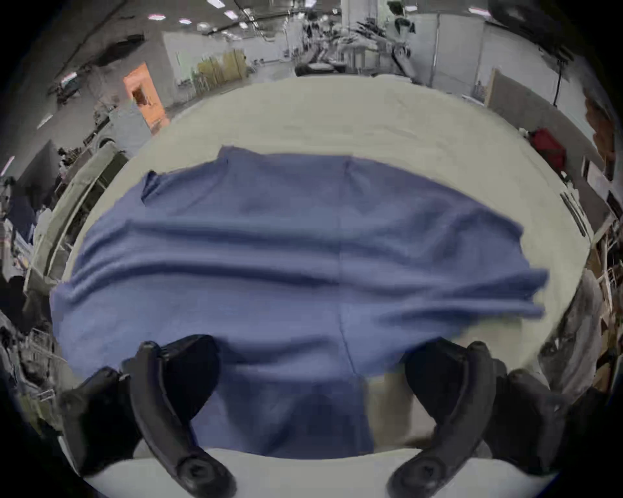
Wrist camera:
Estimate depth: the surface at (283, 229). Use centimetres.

11.4 centimetres

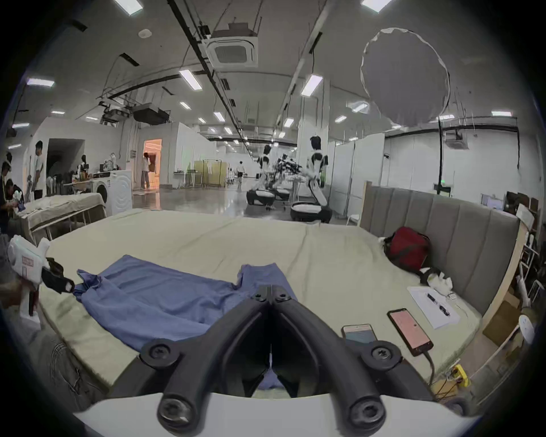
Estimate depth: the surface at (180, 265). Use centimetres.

47.5 centimetres

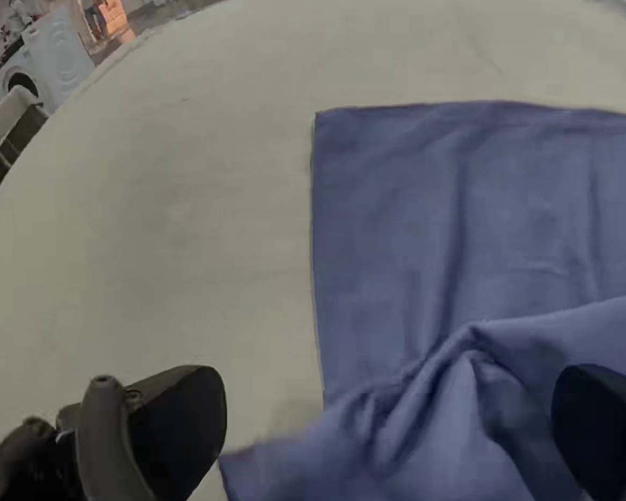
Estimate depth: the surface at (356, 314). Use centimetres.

15.9 centimetres

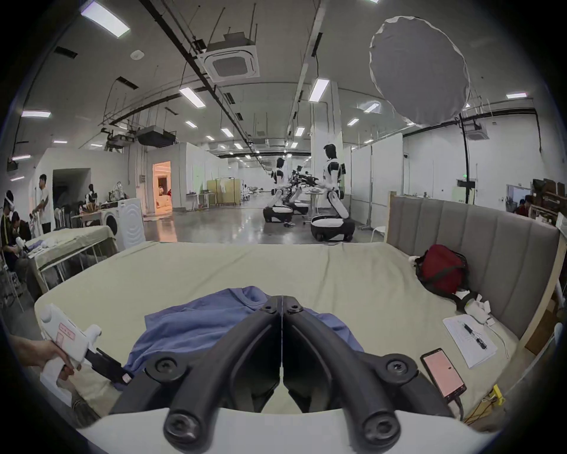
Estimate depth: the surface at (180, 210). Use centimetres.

643.6 centimetres

